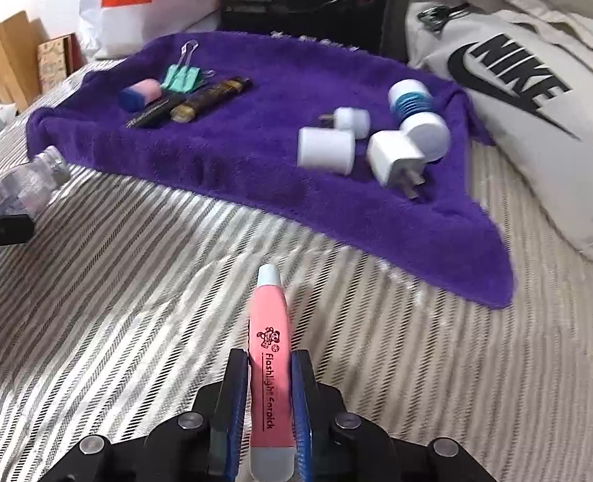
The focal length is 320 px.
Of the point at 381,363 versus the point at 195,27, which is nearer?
the point at 381,363

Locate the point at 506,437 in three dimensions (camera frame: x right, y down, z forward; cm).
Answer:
(11.0, 9.3, 11.3)

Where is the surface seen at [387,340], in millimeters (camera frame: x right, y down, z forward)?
(44, 46, 144)

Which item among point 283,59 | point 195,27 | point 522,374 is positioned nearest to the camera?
point 522,374

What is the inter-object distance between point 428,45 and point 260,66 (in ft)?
0.587

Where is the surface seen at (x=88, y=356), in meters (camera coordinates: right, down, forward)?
(-0.103, 0.055, 0.128)

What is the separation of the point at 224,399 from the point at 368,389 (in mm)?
74

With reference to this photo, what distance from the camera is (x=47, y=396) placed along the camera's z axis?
111mm

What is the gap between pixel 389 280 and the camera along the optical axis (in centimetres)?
16.5

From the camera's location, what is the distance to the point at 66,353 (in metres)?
0.127

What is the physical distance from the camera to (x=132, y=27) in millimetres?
315

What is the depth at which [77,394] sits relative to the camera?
115 millimetres

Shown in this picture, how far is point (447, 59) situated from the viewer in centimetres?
25.0

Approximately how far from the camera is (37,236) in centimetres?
17.2

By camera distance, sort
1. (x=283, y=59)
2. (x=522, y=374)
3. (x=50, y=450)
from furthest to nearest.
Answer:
(x=283, y=59)
(x=522, y=374)
(x=50, y=450)

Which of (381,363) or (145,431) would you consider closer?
(145,431)

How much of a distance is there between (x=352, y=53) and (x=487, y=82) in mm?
132

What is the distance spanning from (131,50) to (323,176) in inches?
15.67

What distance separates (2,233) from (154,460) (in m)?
0.168

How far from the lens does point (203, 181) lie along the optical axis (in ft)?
0.605

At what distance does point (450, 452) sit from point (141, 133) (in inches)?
8.50

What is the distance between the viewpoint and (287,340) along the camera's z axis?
4.63 inches

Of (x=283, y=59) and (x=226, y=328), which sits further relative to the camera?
(x=283, y=59)
